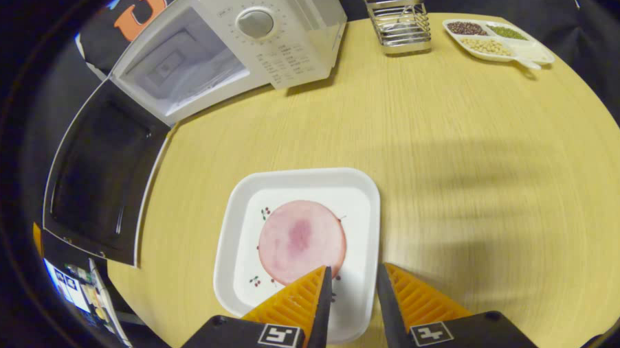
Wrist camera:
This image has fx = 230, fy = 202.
Are the camera and the pink round slice at pixel column 302, row 241 less than 390 millimetres apart? Yes or no?
=> yes
How much more distant than the surface at column 340, row 241 is the microwave at pixel column 260, row 34?
=> 31 millimetres
how far away is the white square plate at pixel column 233, row 233 from the camera in this shot
=> 196 millimetres
Using depth, how far is the microwave at pixel column 260, row 34 from the pink round slice at pixel column 302, row 241?
=> 234 millimetres
Compare the depth of the surface at column 241, row 315 and the surface at column 416, row 93. Which is farther?
=> the surface at column 416, row 93
